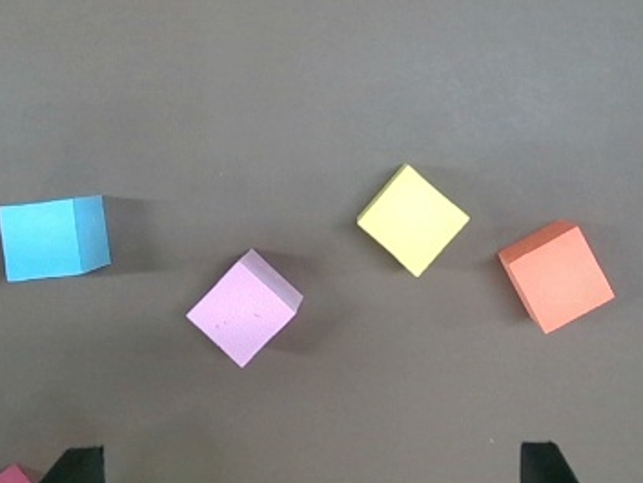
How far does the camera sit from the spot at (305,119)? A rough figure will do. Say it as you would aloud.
Fifty-eight centimetres
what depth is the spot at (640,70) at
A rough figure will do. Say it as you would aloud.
Fifty-six centimetres
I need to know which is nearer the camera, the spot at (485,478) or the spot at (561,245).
The spot at (561,245)
